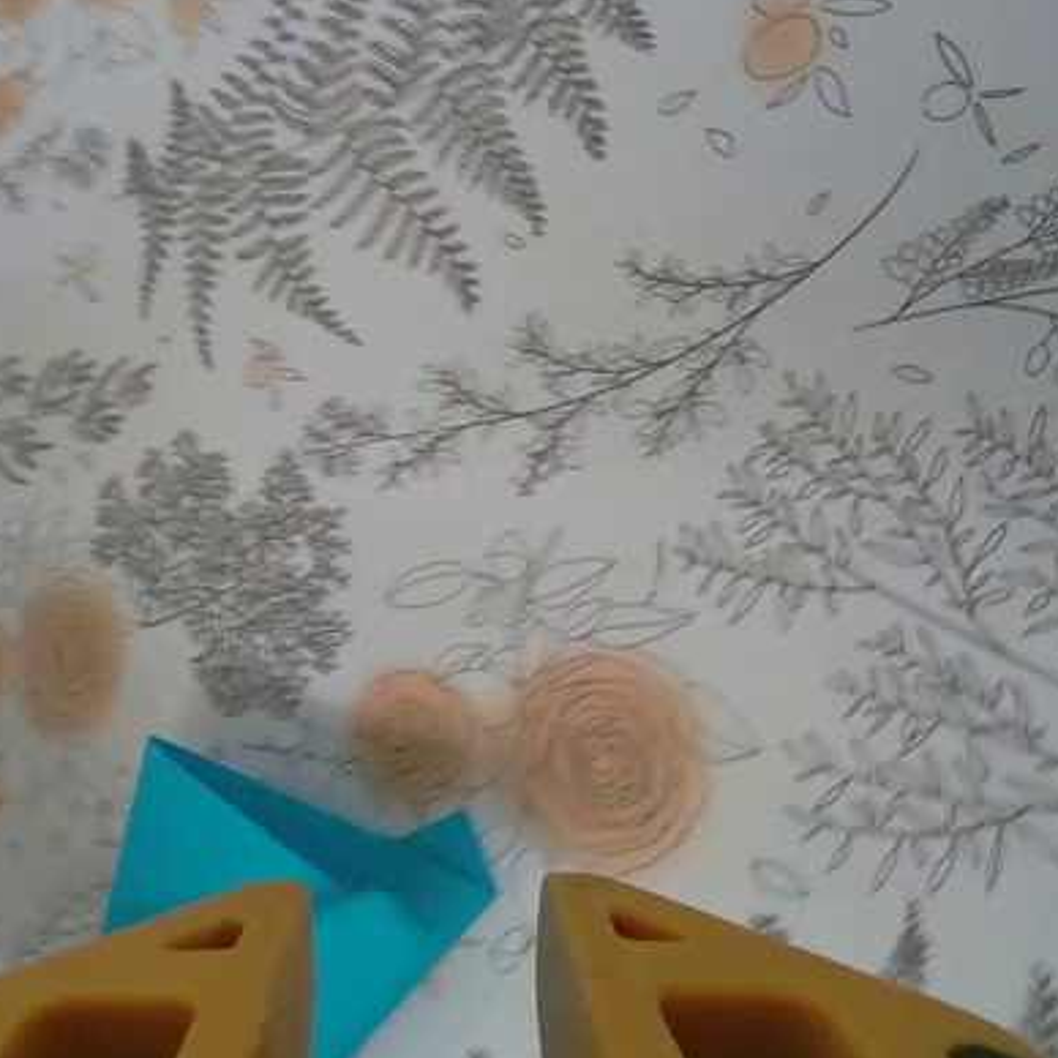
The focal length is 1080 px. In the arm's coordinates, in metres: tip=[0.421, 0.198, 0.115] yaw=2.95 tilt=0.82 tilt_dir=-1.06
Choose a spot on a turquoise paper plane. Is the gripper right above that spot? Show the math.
Turquoise paper plane: pixel (208, 830)
Spot straight below the gripper: (775, 811)
Gap right in the image ~ -0.100 m
Gap up in the image ~ -0.007 m
Image right, in the arm's axes = (cos(yaw), sin(yaw)) = (cos(2.95), sin(2.95)) = (-0.982, 0.190)
Image up, in the arm's axes = (-sin(yaw), cos(yaw)) = (-0.190, -0.982)
Move = gap right * image right + gap up * image up = -0.100 * (-0.982, 0.190) + (-0.007) * (-0.190, -0.982) = (0.100, -0.012) m
Goal = tip + move = (0.421, 0.198) + (0.100, -0.012) = (0.521, 0.186) m
Distance to move = sqrt(0.100**2 + (-0.012)**2) = 0.101 m
Lined up (within 0.02 m)? 0.101 >= 0.02, so no
